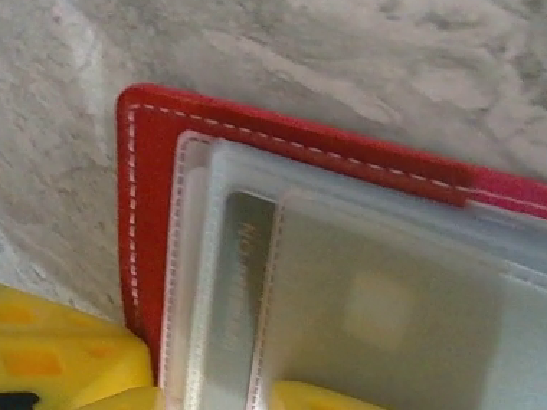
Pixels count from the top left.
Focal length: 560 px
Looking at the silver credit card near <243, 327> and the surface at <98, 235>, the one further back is the surface at <98, 235>.
